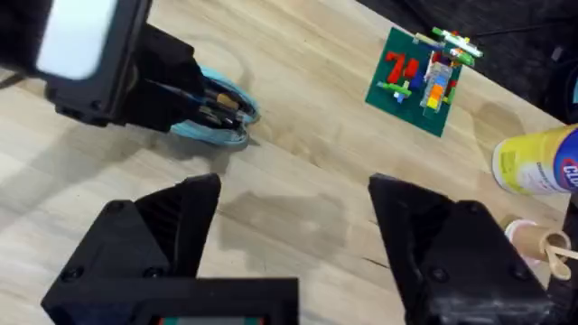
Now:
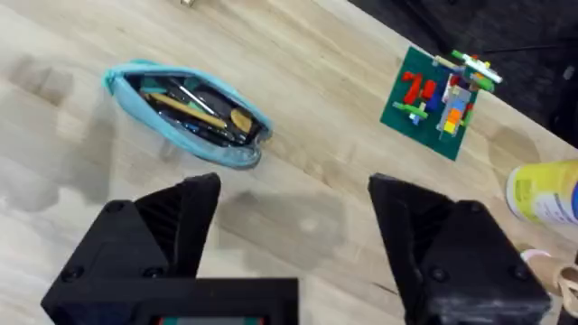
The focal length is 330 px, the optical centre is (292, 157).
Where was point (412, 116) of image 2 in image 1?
[396, 94]
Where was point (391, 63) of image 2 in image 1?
[374, 44]
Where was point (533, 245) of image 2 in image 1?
[519, 215]
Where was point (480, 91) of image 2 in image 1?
[463, 67]
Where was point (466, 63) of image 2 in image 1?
[445, 39]
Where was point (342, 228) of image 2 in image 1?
[332, 207]
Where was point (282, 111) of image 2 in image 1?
[268, 95]
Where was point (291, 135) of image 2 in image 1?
[278, 118]
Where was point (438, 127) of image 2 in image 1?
[421, 104]
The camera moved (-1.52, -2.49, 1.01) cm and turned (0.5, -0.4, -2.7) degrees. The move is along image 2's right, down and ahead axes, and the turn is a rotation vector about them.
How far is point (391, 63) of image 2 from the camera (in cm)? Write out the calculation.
Same point in image 1: (374, 44)
Lens distortion: small
Corrected for the turn = (374, 44) rotated by (-0.5, 0.4, 2.7) degrees = (381, 51)
Parallax in y = 51 - 63 = -12 px
Pixels from centre = 51 - 157 = -106 px
Depth = (focal length * move down - pixels from centre * move ahead) / parallax = (330 * (-2.49) - (-106) * 1.01) / (-12) = (-821.7 - (-107.06)) / (-12) = -714.64 / (-12) = 59.6 cm
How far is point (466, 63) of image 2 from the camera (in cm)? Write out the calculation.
Same point in image 1: (445, 39)
Lens distortion: small
Corrected for the turn = (445, 39) rotated by (-0.5, 0.4, 2.7) degrees = (453, 49)
Parallax in y = 49 - 63 = -14 px
Pixels from centre = 49 - 157 = -108 px
Depth = (focal length * move down - pixels from centre * move ahead) / parallax = (330 * (-2.49) - (-108) * 1.01) / (-14) = (-821.7 - (-109.08)) / (-14) = -712.62 / (-14) = 50.9 cm
